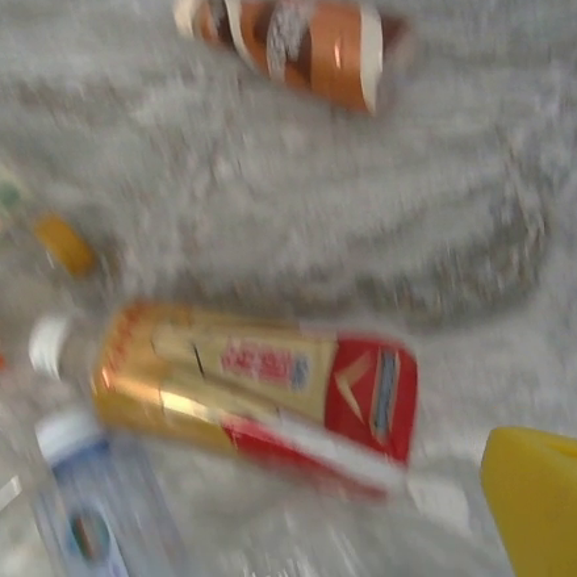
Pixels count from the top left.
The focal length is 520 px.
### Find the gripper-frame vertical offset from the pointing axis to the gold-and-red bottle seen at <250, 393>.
down: 6.9 cm

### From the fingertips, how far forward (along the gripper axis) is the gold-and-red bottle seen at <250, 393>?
10.1 cm

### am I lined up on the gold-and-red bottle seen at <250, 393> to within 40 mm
no

